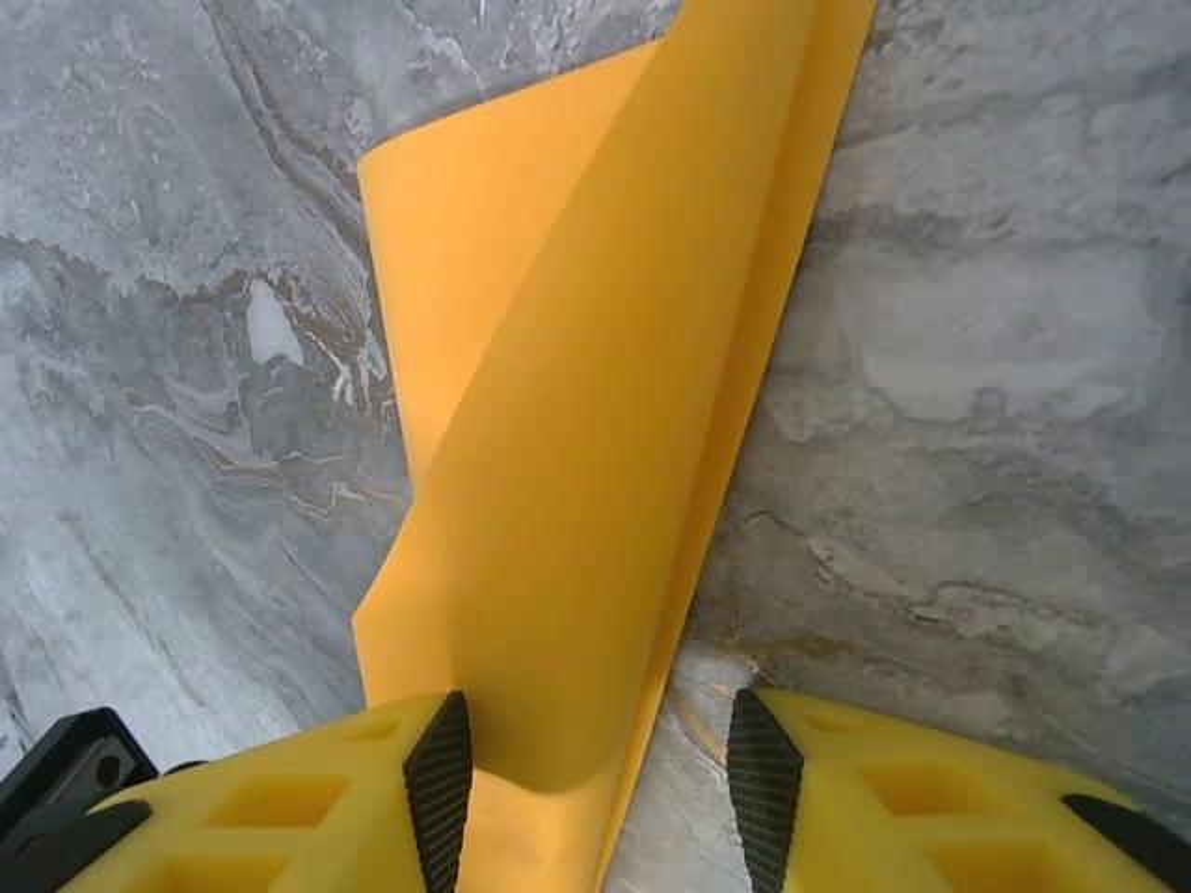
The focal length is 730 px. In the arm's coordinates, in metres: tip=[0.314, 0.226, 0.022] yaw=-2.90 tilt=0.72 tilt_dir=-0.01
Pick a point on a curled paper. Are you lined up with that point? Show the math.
Curled paper: at (559, 466)
Spot straight below the gripper: (634, 700)
Gap right in the picture ≈ -0.007 m
Gap up in the picture ≈ 0.034 m
Picture right, in the arm's axes = (cos(yaw), sin(yaw)) = (cos(-2.90), sin(-2.90)) = (-0.971, -0.239)
Picture up, in the arm's axes = (-sin(yaw), cos(yaw)) = (0.239, -0.971)
Move = gap right * picture right + gap up * picture up = -0.007 * (-0.971, -0.239) + 0.034 * (0.239, -0.971) = (0.015, -0.031) m
New position = tip + move = (0.314, 0.226) + (0.015, -0.031) = (0.329, 0.195) m
Length of the move = sqrt(0.015^2 + (-0.031)^2) = 0.034 m
Lined up (within 0.02 m)? 0.034 >= 0.02, so no
